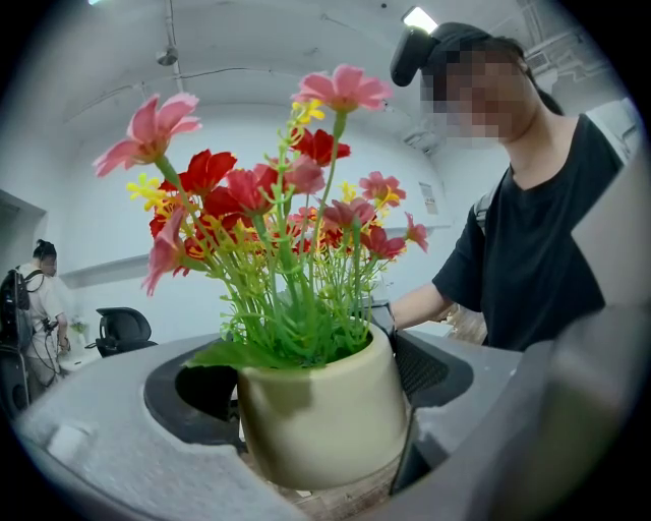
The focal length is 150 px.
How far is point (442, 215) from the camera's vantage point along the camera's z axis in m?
2.201

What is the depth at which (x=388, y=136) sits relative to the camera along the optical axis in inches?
74.73

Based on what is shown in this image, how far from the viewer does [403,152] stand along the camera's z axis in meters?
1.985

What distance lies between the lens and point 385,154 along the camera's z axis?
1.789 metres

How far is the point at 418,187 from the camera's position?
1.985 meters
